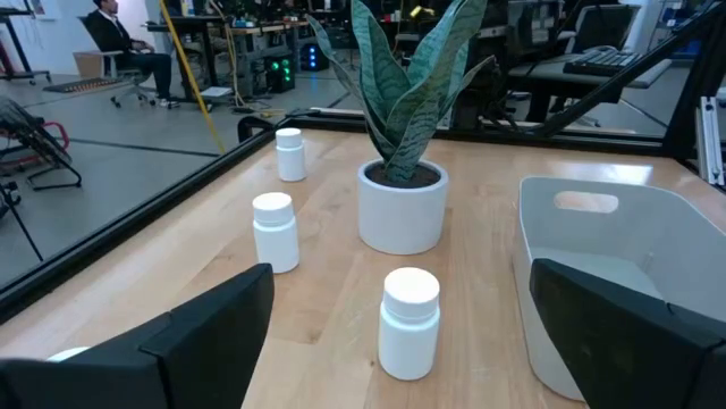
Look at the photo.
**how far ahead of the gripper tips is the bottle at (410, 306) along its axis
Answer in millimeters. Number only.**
97

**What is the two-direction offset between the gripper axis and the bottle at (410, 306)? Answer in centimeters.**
1.7 right and 7.9 down

